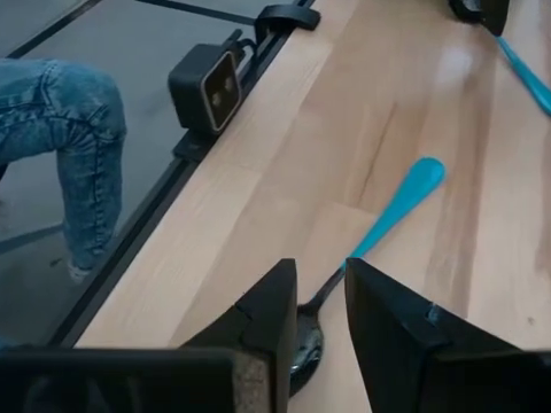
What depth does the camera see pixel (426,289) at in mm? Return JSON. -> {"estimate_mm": 204}
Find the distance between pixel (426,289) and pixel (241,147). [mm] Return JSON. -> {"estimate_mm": 154}
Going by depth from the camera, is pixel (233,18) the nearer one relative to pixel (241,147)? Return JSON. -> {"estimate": false}
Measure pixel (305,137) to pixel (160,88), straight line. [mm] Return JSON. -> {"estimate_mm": 1392}
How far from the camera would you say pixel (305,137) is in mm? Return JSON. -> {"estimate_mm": 274}
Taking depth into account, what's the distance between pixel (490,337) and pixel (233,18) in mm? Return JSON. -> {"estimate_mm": 1983}
